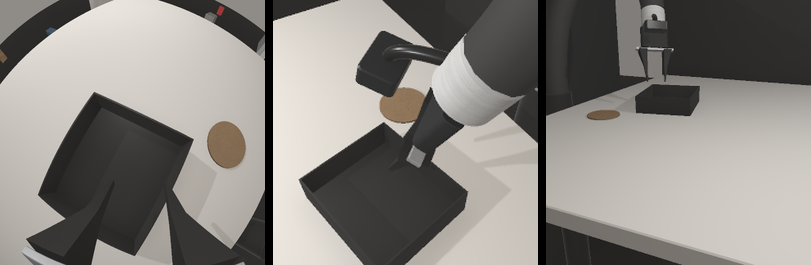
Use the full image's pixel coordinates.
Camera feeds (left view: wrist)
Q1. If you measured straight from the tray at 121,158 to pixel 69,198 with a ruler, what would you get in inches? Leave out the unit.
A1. 4.4

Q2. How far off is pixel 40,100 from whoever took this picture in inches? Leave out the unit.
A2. 9.9

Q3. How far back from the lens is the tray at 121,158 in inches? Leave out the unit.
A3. 8.1

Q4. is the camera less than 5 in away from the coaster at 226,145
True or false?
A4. False.

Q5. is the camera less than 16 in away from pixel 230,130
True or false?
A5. True.

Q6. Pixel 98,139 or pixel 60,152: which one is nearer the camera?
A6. pixel 60,152

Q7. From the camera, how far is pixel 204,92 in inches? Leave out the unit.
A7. 9.3

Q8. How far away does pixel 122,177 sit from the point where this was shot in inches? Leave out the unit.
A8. 7.8

